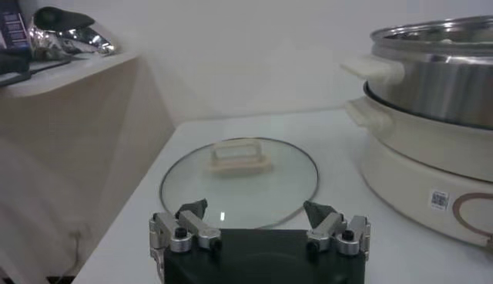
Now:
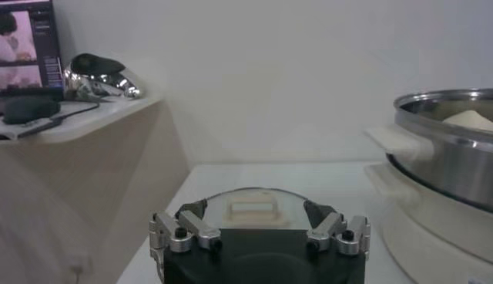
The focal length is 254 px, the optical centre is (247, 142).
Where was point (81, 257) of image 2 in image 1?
[77, 223]
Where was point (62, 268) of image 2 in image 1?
[60, 234]
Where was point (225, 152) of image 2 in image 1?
[209, 108]
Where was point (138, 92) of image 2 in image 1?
[112, 47]
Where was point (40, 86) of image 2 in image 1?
[4, 47]
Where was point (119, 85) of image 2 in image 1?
[91, 41]
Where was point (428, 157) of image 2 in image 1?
[400, 79]
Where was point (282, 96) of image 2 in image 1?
[263, 46]
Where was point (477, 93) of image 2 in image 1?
[451, 24]
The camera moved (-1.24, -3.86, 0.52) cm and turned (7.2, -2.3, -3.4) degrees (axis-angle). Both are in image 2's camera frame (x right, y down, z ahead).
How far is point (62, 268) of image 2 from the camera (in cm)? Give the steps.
Same point in image 1: (60, 234)
Lens distortion: small
Without the rotation = (60, 234) rotated by (-7.2, 2.3, 3.4) degrees = (60, 257)
Shift in y = 257 − 268 = -11 px
Pixels from centre = 257 − 142 = 115 px
Depth = (focal length × move down − pixels from centre × move ahead) / shift = (254 × (-3.86) − 115 × 0.52) / (-11) = (-980.44 − 59.8) / (-11) = -1040.24 / (-11) = 94.6 cm
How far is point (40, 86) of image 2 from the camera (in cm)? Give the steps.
Same point in image 1: (4, 47)
Lens distortion: small
Without the rotation = (4, 47) rotated by (-7.2, 2.3, 3.4) degrees = (36, 72)
Shift in y = 72 − 86 = -14 px
Pixels from centre = 72 − 142 = -70 px
Depth = (focal length × move down − pixels from centre × move ahead) / shift = (254 × (-3.86) − (-70) × 0.52) / (-14) = (-980.44 − (-36.4)) / (-14) = -944.04 / (-14) = 67.4 cm
